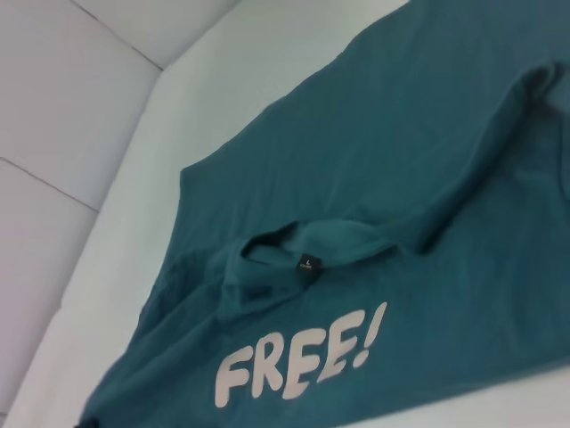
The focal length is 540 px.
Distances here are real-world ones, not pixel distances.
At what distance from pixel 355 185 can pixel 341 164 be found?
1.57 inches

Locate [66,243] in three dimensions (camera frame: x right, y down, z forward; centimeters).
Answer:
(-39.9, 5.0, 96.8)

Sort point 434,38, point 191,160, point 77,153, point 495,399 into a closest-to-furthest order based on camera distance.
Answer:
point 495,399
point 434,38
point 191,160
point 77,153

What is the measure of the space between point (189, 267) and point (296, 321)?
0.216 m

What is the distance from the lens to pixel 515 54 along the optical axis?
40.4 cm

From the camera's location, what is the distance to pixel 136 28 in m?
1.116

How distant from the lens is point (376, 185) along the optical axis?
44.8 cm

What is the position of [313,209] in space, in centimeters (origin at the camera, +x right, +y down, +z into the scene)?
(2.2, -0.5, 49.8)

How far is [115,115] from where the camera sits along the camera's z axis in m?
1.100

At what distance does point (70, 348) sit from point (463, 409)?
2.077 feet

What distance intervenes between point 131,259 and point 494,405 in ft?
1.962

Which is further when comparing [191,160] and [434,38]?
[191,160]

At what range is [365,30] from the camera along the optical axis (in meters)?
0.599

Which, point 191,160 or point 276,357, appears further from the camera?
point 191,160

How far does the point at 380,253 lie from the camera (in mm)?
403

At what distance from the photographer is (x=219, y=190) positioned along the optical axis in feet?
2.212

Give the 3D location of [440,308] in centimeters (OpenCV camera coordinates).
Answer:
(9.3, 5.8, 33.8)

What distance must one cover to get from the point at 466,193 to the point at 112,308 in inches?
21.28

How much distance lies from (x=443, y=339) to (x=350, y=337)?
2.95 inches

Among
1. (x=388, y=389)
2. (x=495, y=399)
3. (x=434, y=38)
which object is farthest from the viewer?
(x=434, y=38)

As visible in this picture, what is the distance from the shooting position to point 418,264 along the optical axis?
14.57 inches

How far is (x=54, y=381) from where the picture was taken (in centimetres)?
75.7

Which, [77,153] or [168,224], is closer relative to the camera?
[168,224]
